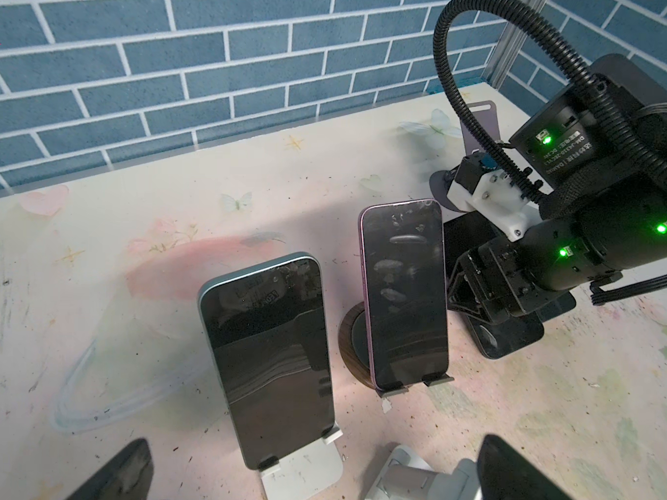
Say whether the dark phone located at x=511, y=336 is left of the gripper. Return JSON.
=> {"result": false}
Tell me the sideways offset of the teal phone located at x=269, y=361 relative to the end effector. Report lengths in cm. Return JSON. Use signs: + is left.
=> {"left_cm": 2.7}
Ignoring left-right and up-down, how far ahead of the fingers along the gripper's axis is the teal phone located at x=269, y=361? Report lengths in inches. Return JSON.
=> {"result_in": 3.5}
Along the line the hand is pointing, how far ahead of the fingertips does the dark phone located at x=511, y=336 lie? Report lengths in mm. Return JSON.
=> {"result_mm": 220}
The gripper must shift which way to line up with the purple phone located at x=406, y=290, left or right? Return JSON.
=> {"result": "right"}
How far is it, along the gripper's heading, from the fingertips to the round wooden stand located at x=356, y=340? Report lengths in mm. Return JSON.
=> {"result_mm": 195}
